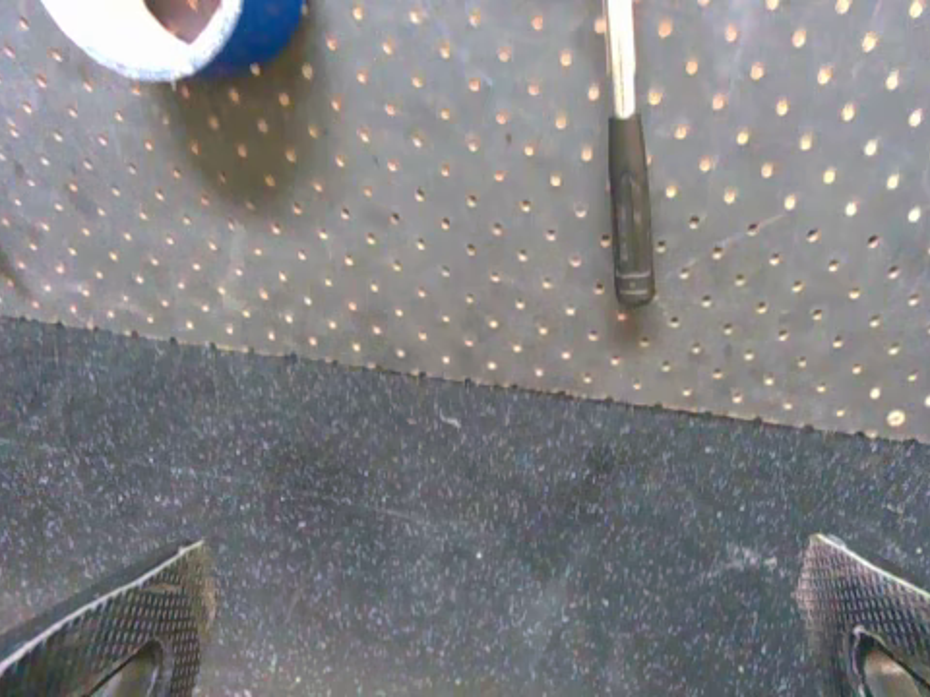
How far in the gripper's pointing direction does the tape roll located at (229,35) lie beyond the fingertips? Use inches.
approximately 8.1in

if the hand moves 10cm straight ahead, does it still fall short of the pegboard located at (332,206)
yep

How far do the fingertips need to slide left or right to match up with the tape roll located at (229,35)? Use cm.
12.6cm left

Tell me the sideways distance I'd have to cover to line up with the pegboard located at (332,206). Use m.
0.108m left

